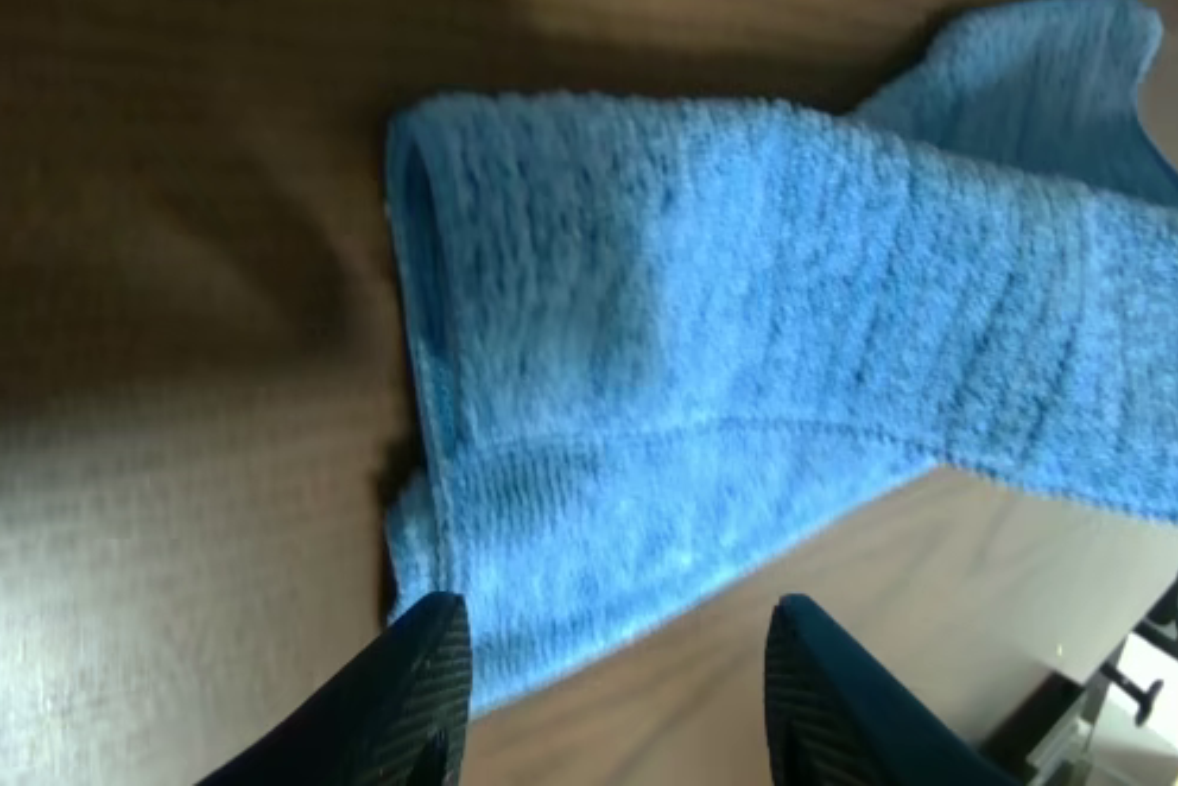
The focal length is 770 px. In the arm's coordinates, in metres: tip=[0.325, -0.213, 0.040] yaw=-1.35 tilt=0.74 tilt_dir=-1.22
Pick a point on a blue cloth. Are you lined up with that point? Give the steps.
Blue cloth: at (761, 302)
Going straight down, the gripper lands at: (419, 490)
Gap right in the picture ≈ 0.064 m
Gap up in the picture ≈ 0.022 m
Picture right, in the arm's axes = (cos(yaw), sin(yaw)) = (cos(-1.35), sin(-1.35)) = (0.219, -0.976)
Picture up, in the arm's axes = (-sin(yaw), cos(yaw)) = (0.976, 0.219)
Move = gap right × picture right + gap up × picture up = 0.064 × (0.219, -0.976) + 0.022 × (0.976, 0.219) = (0.035, -0.058) m
Goal = tip + move = (0.325, -0.213) + (0.035, -0.058) = (0.360, -0.271) m
Length of the move = √(0.035² + (-0.058)²) = 0.068 m
Lined up (within 0.02 m)? 0.068 ≥ 0.02, so no
